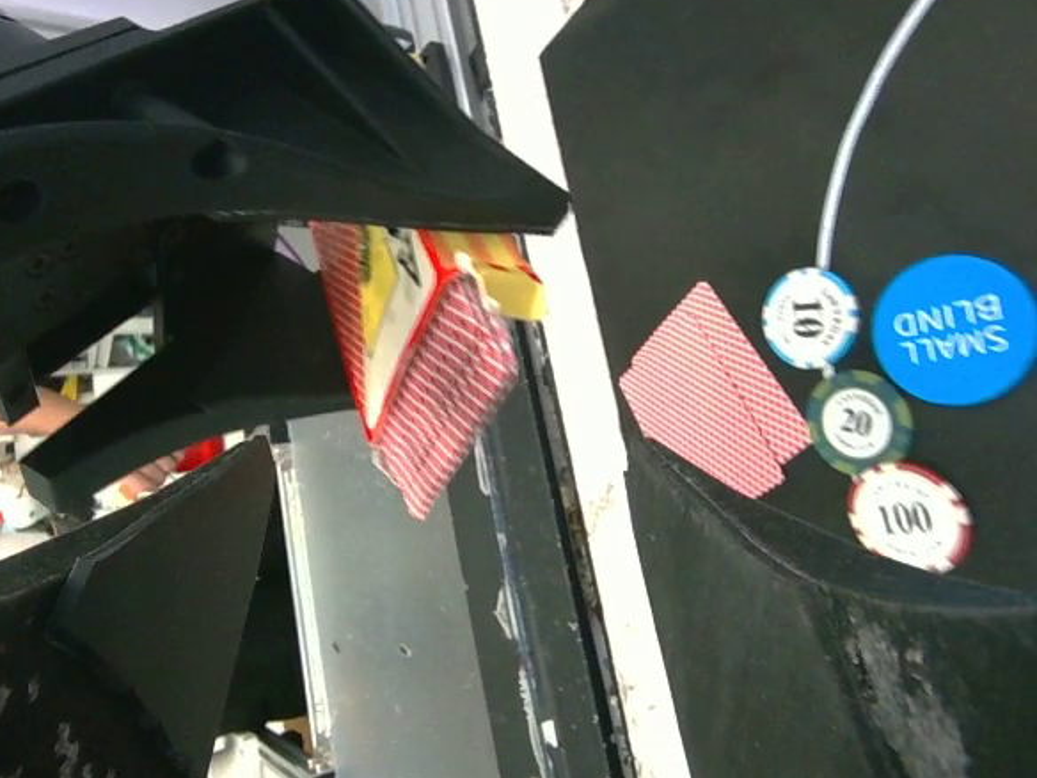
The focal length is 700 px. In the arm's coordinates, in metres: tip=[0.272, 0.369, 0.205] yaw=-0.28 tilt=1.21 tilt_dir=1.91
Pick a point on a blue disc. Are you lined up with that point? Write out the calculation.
Blue disc: at (956, 317)
Spot straight below the gripper: (465, 451)
Error right in the image ≈ 0.021 m
Error up in the image ≈ 0.031 m
Image right, in the arm's axes = (cos(yaw), sin(yaw)) = (cos(-0.28), sin(-0.28)) = (0.961, -0.276)
Image up, in the arm's axes = (-sin(yaw), cos(yaw)) = (0.276, 0.961)
Move = error right × image right + error up × image up = 0.021 × (0.961, -0.276) + 0.031 × (0.276, 0.961) = (0.029, 0.024) m
Target = tip + move = (0.272, 0.369) + (0.029, 0.024) = (0.301, 0.393) m
Distance to move = √(0.029² + 0.024²) = 0.038 m
Lined up (within 0.02 m)? 0.038 ≥ 0.02, so no
